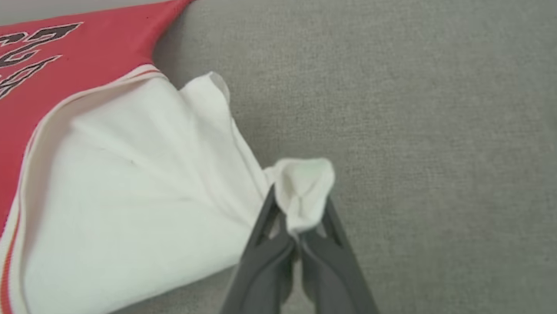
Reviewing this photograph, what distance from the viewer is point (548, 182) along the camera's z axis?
0.576 ft

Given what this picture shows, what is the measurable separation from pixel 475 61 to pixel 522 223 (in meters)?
0.101

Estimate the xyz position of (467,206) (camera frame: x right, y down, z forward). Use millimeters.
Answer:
(92, 24, 176)

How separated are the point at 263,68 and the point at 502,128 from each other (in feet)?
0.472

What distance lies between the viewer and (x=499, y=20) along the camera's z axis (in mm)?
231

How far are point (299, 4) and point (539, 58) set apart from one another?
159mm

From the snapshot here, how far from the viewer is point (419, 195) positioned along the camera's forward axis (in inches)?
7.20

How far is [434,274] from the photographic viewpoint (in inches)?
6.48

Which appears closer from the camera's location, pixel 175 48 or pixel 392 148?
pixel 392 148

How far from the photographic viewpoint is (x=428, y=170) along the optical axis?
18.9cm

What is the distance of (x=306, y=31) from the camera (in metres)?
0.254

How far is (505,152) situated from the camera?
7.33 inches

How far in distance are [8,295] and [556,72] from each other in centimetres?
28.8

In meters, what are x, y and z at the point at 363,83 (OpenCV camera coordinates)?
(0.050, -0.044, 0.223)

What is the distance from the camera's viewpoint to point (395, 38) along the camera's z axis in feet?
0.777

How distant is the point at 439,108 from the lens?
20.5 cm

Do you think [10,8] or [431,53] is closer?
[431,53]

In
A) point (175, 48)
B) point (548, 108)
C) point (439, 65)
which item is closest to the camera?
point (548, 108)

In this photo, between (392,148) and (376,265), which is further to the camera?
(392,148)

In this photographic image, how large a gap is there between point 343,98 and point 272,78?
47 millimetres

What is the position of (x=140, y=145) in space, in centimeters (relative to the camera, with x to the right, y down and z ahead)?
(-5.7, -0.5, 15.6)

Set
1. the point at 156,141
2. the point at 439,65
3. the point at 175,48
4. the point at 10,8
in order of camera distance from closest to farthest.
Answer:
the point at 156,141
the point at 439,65
the point at 175,48
the point at 10,8

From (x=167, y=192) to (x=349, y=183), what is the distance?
91mm
